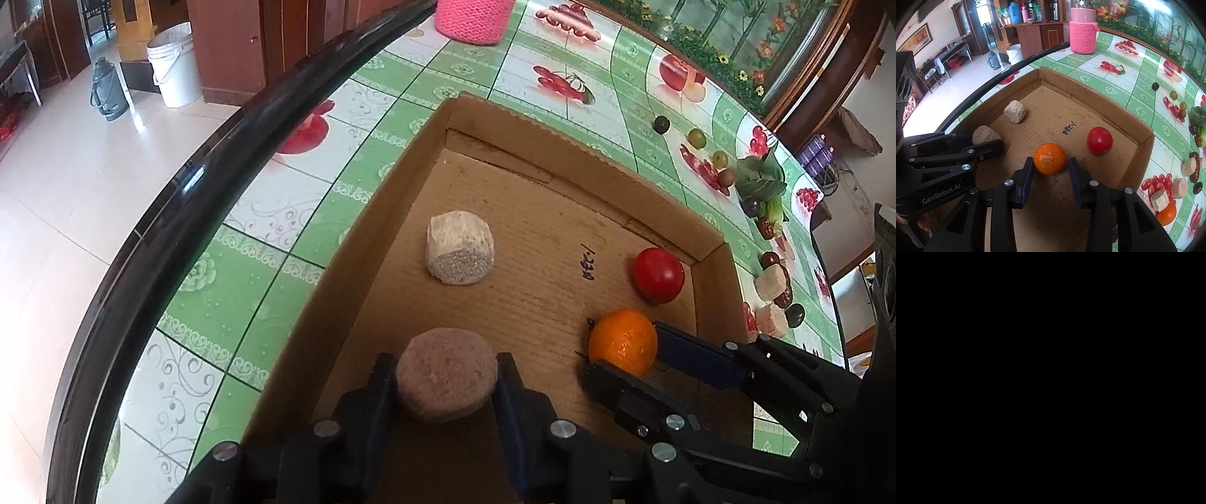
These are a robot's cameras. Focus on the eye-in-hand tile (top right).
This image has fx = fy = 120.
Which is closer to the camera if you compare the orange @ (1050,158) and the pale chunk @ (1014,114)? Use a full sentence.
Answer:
Comparing the orange @ (1050,158) with the pale chunk @ (1014,114), the nearer to the camera is the orange.
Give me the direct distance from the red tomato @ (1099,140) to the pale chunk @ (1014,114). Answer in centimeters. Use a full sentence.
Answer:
A string stretched from the red tomato @ (1099,140) to the pale chunk @ (1014,114) would measure 10.6 centimeters.
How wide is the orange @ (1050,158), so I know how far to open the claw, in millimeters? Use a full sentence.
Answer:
The breadth of the orange @ (1050,158) is about 33 millimeters.
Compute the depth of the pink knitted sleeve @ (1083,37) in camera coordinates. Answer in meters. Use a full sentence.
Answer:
The pink knitted sleeve @ (1083,37) has a depth from the camera of 0.235 meters.
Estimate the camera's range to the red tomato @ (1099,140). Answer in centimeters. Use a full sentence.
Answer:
From the lens, the red tomato @ (1099,140) is about 11.5 centimeters away.
